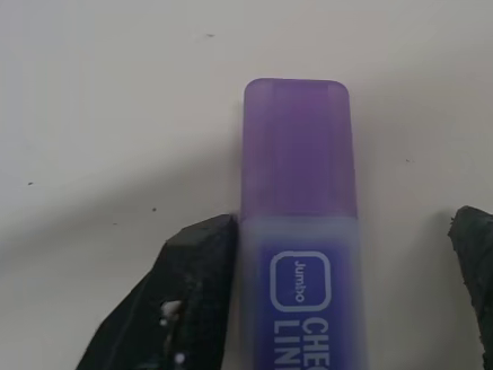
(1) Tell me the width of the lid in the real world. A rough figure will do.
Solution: approx. 25 millimeters
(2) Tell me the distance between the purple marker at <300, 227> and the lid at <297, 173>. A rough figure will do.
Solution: approx. 13 millimeters
